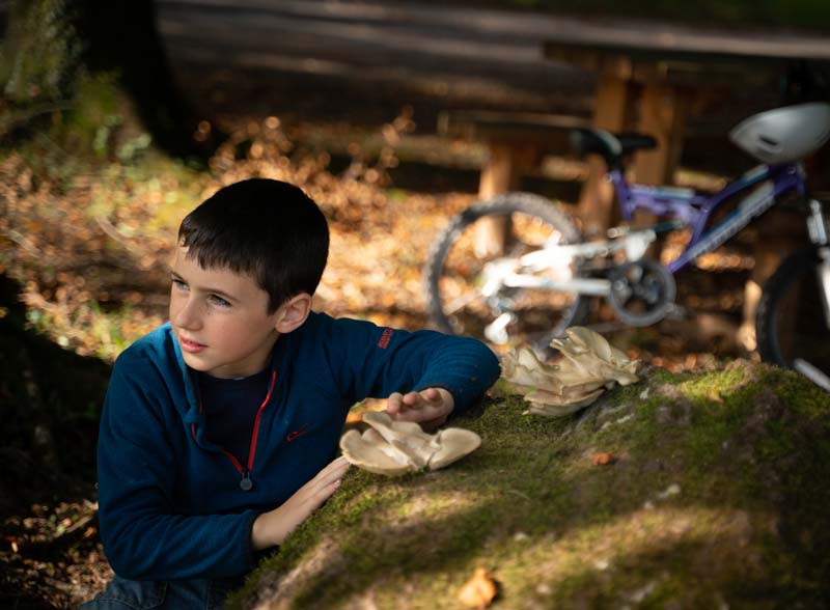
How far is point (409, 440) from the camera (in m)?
2.035
